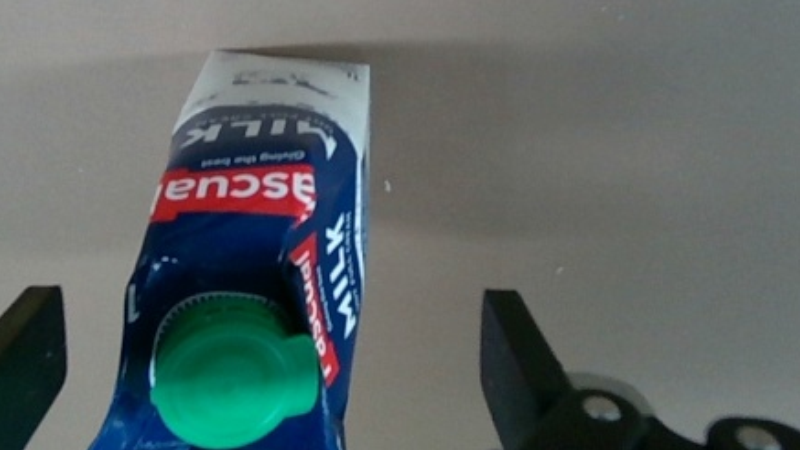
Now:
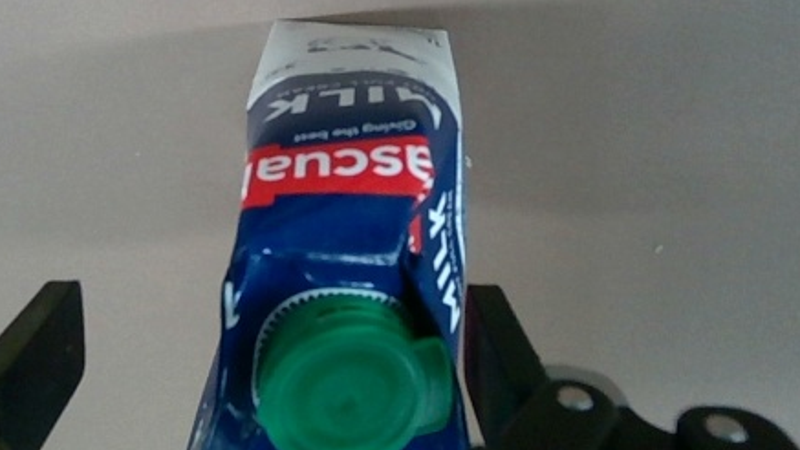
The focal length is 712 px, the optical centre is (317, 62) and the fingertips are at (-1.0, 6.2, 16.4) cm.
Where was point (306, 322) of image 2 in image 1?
[196, 319]
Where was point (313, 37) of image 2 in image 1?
[241, 69]
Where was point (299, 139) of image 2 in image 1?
[205, 165]
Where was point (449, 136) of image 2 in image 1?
[347, 164]
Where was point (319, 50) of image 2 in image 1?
[242, 82]
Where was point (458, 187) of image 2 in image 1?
[357, 209]
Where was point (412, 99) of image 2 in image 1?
[309, 132]
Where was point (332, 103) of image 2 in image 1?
[239, 133]
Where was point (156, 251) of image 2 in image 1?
[95, 261]
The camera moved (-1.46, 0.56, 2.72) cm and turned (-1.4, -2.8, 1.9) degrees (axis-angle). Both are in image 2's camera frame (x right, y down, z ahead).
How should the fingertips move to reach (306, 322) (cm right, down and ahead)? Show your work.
Match in image 1: (196, 319)
Lens distortion: small
Corrected for the turn = (196, 319) rotated by (1.4, 2.8, -1.9) degrees = (241, 301)
Disparity in x = 241 - 306 = -65 px
Pixels from centre = 241 - 317 = -76 px
Depth = (focal length * move right - pixels from centre * move ahead) / disparity = (712 * (-1.46) - (-76) * 2.72) / (-65) = (-1039.52 - (-206.72)) / (-65) = -832.8 / (-65) = 12.8 cm
Right of the camera = (x - centre x) * depth / focal length = (306 - 317) * 12.8 / 712 = -0.2 cm
Down from the camera = (y - centre y) * depth / focal length = (322 - 62) * 12.8 / 712 = 4.7 cm
From the fingertips = (right, down, depth) - fingertips = (-0.2, 4.7, 12.8) - (-1.0, 6.2, 16.4) = (0.8, -1.5, -3.6) cm
Would closing now pinch that exact spot? no
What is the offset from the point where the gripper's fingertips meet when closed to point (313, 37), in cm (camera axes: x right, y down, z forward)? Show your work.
Match in image 1: (241, 69)
Lens distortion: small
Corrected for the turn = (241, 69) rotated by (1.4, 2.8, -1.9) degrees = (276, 54)
Disparity in x = 276 - 313 = -37 px
Pixels from centre = 276 - 317 = -41 px
Depth = (focal length * move right - pixels from centre * move ahead) / disparity = (712 * (-1.46) - (-41) * 2.72) / (-37) = (-1039.52 - (-111.52)) / (-37) = -928 / (-37) = 25.1 cm
Right of the camera = (x - centre x) * depth / focal length = (313 - 317) * 25.1 / 712 = -0.1 cm
Down from the camera = (y - centre y) * depth / focal length = (37 - 62) * 25.1 / 712 = -0.9 cm
From the fingertips = (right, down, depth) - fingertips = (-0.1, -0.9, 25.1) - (-1.0, 6.2, 16.4) = (0.9, -7.1, 8.7) cm
Would closing now pinch that exact spot? no
